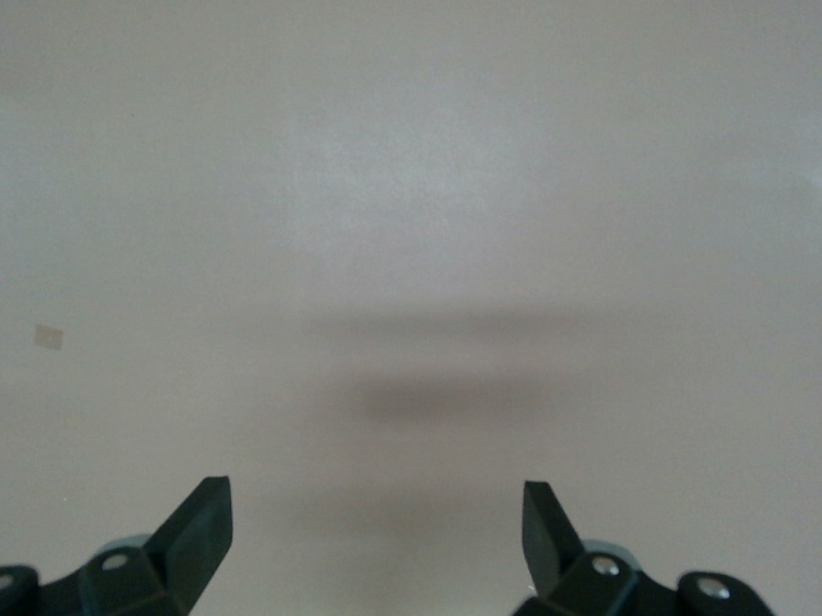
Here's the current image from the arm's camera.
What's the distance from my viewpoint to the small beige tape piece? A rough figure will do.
55 cm.
